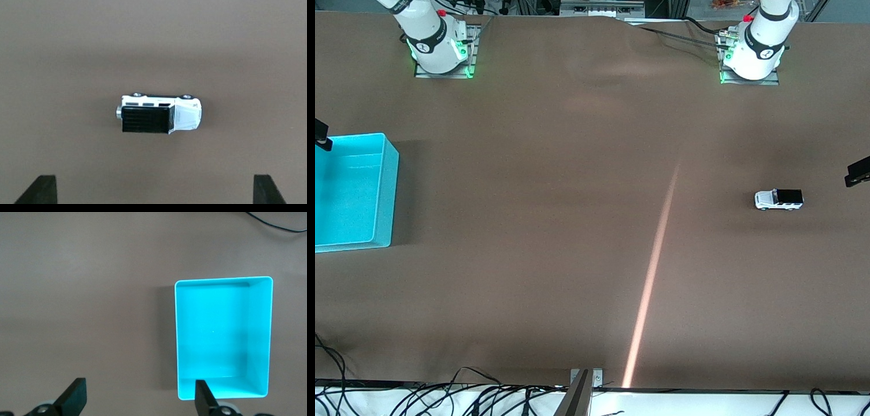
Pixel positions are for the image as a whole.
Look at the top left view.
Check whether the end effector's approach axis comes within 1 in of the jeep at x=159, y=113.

no

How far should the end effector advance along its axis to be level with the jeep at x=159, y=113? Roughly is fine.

33 cm

